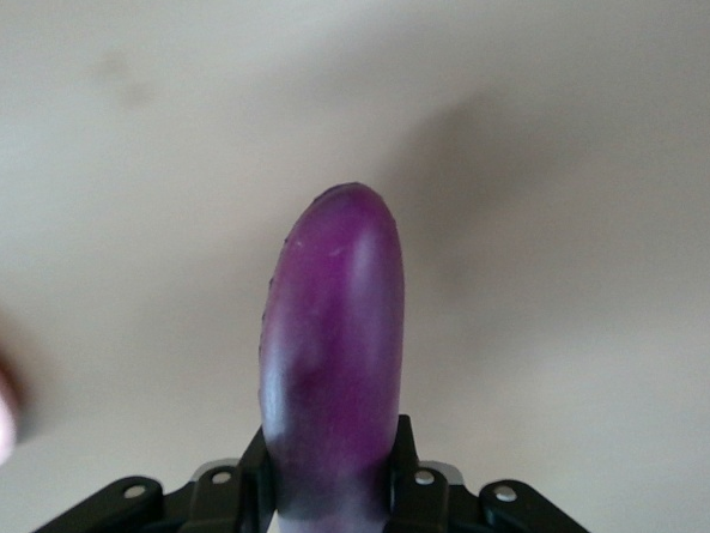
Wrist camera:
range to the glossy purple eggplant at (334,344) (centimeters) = 11.2
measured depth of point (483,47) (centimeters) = 22.7
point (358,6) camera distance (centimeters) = 22.4
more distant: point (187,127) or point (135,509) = point (187,127)
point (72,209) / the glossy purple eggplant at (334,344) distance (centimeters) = 26.4
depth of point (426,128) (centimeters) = 25.0
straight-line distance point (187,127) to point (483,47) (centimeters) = 16.6
